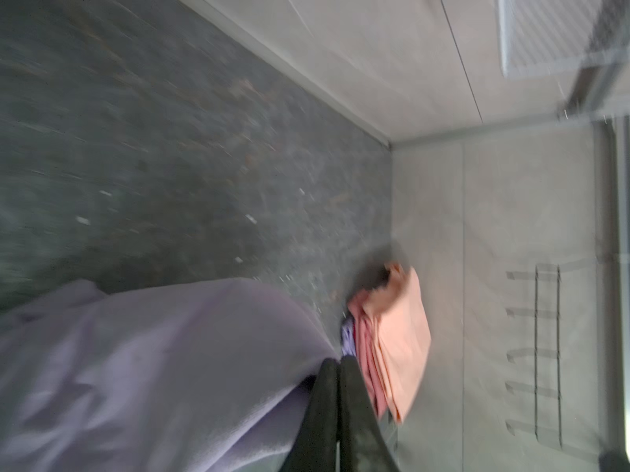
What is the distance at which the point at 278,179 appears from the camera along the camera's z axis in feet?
1.311

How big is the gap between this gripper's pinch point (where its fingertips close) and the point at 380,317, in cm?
42.7

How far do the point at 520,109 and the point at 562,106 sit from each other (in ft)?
0.257

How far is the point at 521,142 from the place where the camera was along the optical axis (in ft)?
1.873

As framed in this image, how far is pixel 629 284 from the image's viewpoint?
0.452 meters

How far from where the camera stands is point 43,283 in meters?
0.222

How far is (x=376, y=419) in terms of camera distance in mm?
67

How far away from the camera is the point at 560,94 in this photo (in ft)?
1.584

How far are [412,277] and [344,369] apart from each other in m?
0.599

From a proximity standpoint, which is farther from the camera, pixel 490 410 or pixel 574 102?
pixel 490 410

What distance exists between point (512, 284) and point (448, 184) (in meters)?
0.276

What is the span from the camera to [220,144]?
0.328 metres

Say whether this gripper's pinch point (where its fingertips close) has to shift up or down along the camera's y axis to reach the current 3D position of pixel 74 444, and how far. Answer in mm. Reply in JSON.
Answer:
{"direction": "down", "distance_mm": 66}

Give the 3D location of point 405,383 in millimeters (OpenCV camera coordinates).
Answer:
(189, 284, 539)

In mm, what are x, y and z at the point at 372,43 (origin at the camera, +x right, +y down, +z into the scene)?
(91, -282, 396)

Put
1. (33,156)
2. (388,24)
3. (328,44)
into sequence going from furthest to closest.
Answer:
(328,44)
(388,24)
(33,156)

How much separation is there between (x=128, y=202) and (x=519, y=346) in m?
0.771

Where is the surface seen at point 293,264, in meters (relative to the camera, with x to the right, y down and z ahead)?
(-0.032, 0.042, 0.425)

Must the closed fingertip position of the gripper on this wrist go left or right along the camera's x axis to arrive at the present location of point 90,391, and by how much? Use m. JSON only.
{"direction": "left", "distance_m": 0.141}

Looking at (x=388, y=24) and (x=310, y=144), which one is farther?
(x=310, y=144)

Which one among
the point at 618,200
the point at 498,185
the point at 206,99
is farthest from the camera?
the point at 498,185

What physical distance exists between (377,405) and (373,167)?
0.485 m

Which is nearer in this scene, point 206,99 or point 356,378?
point 356,378

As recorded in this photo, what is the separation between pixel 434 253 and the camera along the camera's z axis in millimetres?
702

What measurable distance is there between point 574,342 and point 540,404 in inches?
6.07

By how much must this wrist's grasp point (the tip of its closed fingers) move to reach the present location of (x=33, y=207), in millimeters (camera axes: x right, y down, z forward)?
(-216, -68, 121)

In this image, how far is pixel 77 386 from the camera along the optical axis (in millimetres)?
175
